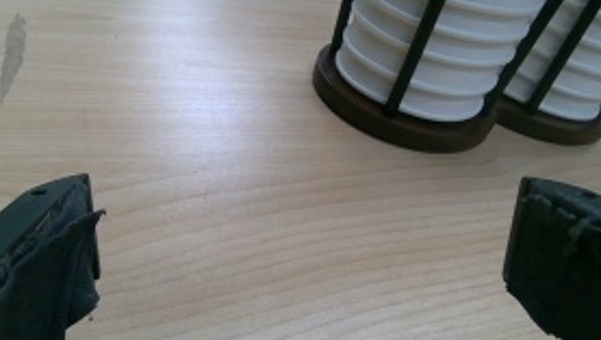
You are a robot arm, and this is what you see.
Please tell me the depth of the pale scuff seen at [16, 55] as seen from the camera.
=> 228 mm.
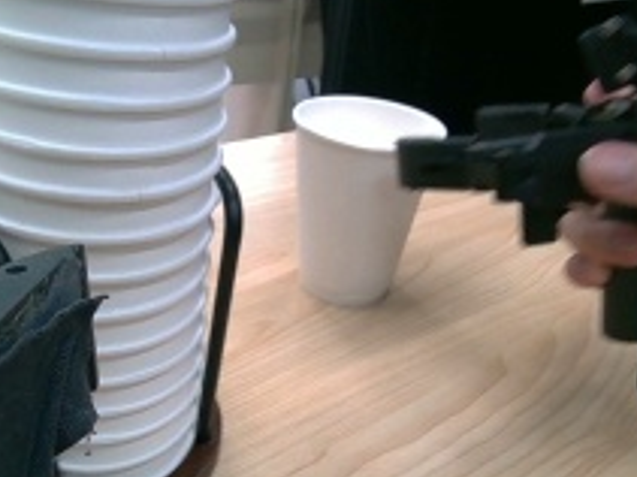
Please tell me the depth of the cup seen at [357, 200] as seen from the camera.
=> 364 mm.
